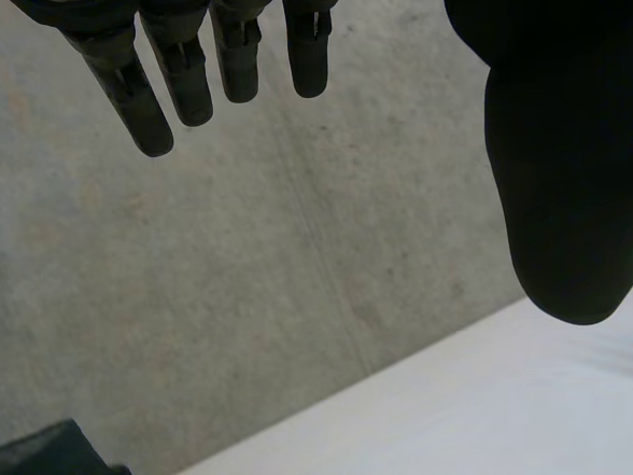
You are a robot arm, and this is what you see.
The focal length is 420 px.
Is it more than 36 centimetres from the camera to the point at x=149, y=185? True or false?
True.
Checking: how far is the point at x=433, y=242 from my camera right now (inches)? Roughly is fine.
30 inches.
